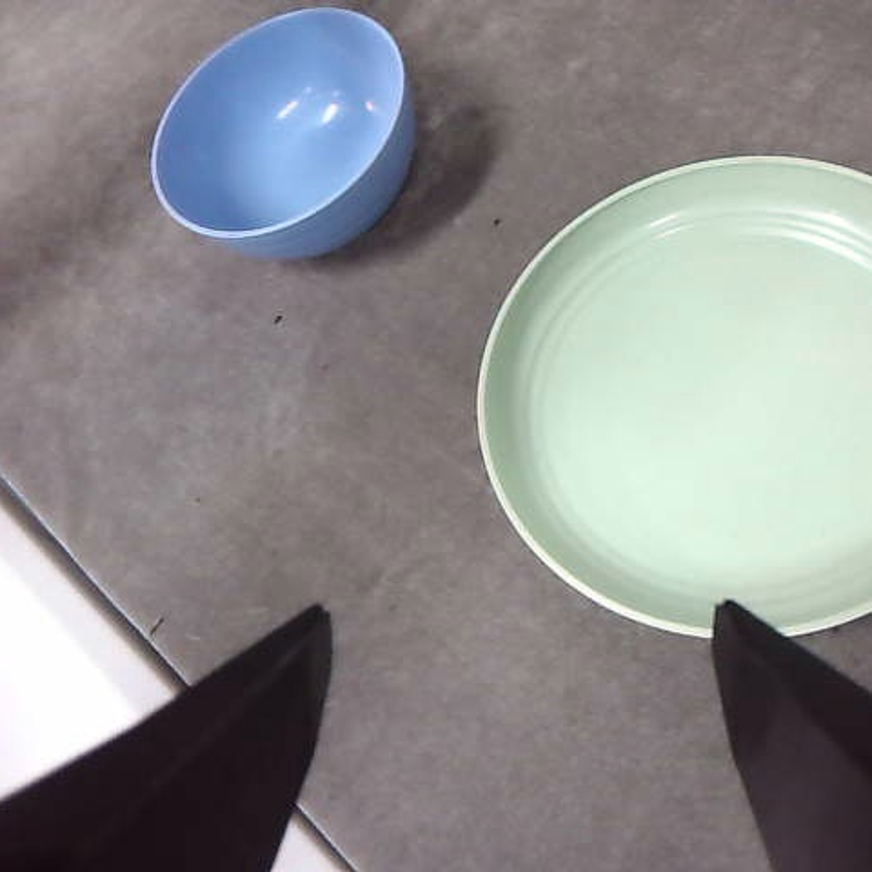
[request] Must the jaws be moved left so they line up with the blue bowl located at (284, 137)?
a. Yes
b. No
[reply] a. Yes
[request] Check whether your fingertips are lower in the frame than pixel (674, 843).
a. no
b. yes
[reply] a. no
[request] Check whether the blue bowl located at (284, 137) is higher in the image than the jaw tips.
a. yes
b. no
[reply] a. yes
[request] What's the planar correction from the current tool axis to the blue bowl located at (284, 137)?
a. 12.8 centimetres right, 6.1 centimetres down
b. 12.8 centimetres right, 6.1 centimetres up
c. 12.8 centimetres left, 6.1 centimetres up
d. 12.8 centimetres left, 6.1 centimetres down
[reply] c. 12.8 centimetres left, 6.1 centimetres up
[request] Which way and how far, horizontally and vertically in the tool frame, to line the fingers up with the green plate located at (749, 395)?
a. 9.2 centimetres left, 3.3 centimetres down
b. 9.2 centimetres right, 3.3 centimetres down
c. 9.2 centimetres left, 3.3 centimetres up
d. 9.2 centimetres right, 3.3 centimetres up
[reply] b. 9.2 centimetres right, 3.3 centimetres down
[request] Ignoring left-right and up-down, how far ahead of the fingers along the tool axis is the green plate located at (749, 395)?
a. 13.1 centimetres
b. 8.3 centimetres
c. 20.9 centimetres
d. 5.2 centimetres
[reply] c. 20.9 centimetres
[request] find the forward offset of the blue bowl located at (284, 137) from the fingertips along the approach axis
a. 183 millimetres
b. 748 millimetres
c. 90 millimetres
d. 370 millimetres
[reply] d. 370 millimetres
